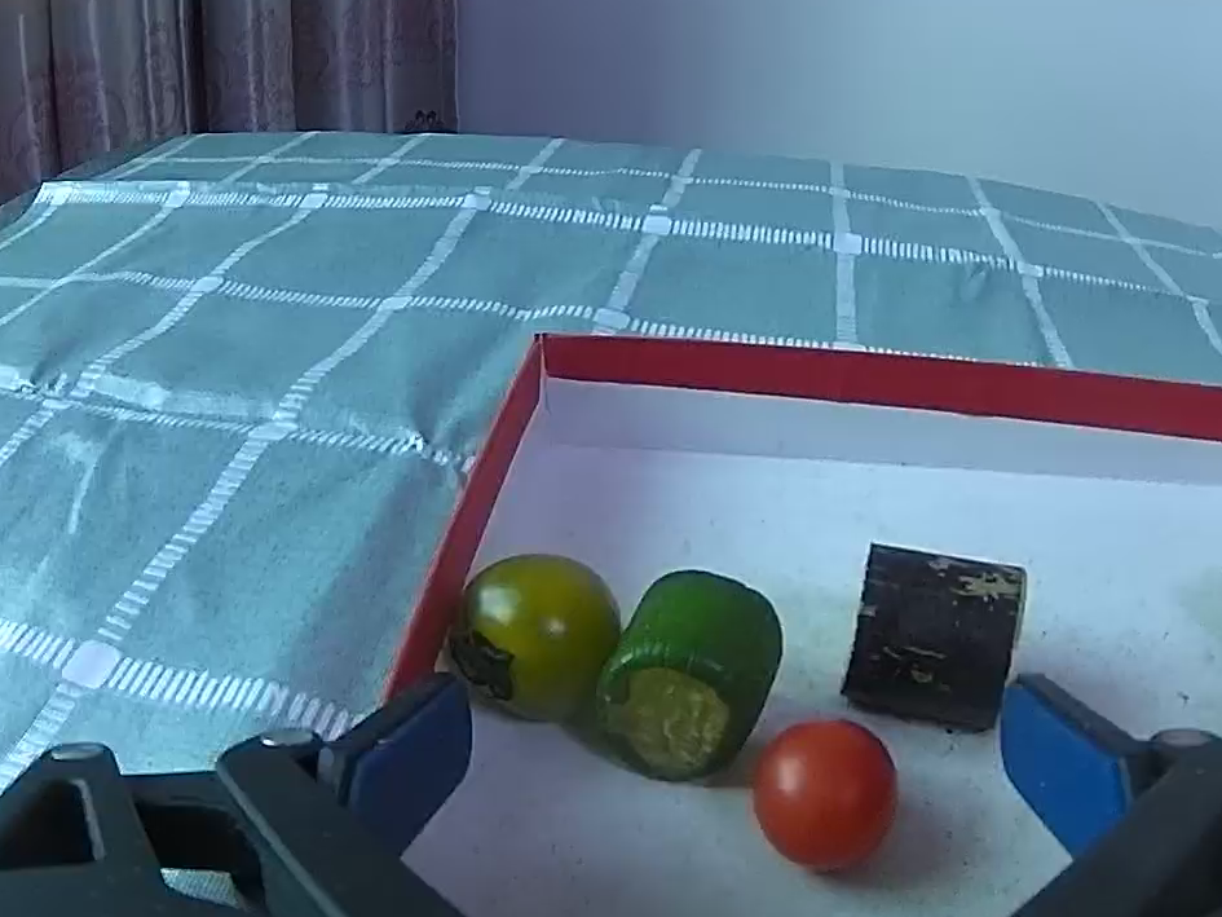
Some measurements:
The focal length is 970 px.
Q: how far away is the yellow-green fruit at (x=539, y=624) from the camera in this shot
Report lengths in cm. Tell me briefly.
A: The depth of the yellow-green fruit at (x=539, y=624) is 18.0 cm.
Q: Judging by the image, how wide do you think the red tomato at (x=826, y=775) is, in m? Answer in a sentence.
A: The real width of the red tomato at (x=826, y=775) is roughly 0.026 m.
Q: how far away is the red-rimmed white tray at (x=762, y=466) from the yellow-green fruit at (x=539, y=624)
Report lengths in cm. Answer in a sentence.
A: The red-rimmed white tray at (x=762, y=466) lies at a distance from the yellow-green fruit at (x=539, y=624) of about 11.6 cm.
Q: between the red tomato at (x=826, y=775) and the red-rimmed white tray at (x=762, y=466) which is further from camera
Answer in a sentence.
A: Measured from the camera, the farther of the red tomato at (x=826, y=775) and the red-rimmed white tray at (x=762, y=466) is the red-rimmed white tray.
